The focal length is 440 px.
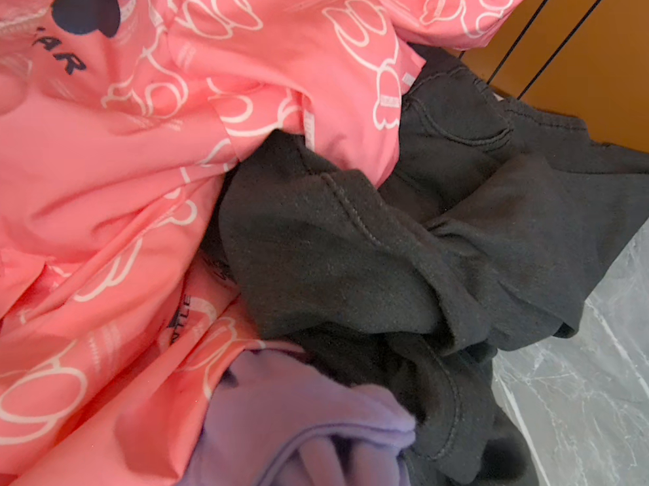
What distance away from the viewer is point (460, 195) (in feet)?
1.100

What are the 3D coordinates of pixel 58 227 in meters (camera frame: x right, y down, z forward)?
(-0.117, -0.005, 0.210)

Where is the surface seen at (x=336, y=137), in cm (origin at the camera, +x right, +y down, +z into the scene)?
(0.7, -4.9, 23.2)

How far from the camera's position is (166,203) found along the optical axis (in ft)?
0.716

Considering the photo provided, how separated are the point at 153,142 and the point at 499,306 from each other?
206 mm

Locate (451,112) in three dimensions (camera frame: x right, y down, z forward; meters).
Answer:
(0.104, -0.097, 0.360)

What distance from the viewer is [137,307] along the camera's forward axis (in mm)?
205

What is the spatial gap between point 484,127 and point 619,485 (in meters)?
0.293

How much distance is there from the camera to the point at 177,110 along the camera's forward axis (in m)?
0.223

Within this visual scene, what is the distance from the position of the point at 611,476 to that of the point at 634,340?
0.379 ft

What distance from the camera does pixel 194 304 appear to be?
22.9 cm

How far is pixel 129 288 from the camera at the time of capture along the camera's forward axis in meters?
0.206

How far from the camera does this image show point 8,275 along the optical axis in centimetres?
21.5

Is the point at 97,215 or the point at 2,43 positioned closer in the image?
the point at 97,215

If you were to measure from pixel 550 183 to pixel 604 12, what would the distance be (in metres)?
0.150

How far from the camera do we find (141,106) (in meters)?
0.226

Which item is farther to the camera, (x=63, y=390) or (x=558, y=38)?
(x=558, y=38)

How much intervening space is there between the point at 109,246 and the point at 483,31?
0.905 ft

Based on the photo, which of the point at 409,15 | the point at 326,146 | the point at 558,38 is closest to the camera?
the point at 326,146

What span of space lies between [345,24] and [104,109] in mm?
124

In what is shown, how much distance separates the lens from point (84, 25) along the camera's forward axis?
0.242 metres

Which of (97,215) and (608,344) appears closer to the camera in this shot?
(97,215)

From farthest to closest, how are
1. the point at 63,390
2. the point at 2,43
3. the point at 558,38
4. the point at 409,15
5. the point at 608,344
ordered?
the point at 558,38
the point at 608,344
the point at 409,15
the point at 2,43
the point at 63,390
